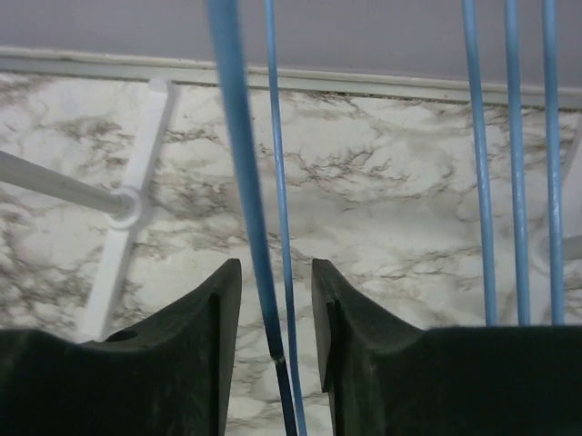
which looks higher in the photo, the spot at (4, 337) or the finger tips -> the finger tips
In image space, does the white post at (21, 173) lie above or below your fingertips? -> above
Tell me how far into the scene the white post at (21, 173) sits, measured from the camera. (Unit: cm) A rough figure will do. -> ~30 centimeters
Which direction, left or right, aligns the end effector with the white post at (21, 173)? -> left
